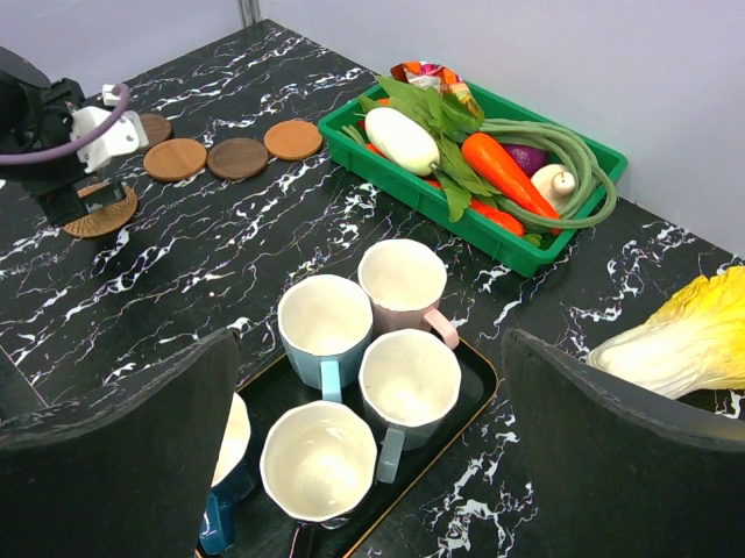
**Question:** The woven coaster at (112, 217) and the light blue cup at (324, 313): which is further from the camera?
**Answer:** woven coaster

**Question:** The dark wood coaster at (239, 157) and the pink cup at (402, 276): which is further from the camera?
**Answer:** dark wood coaster

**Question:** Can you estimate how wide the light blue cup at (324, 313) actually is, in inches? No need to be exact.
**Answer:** 3

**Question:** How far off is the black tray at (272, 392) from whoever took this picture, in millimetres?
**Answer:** 467

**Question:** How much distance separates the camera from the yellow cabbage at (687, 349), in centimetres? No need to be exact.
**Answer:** 44

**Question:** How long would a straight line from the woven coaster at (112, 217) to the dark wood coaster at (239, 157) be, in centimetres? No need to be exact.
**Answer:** 19

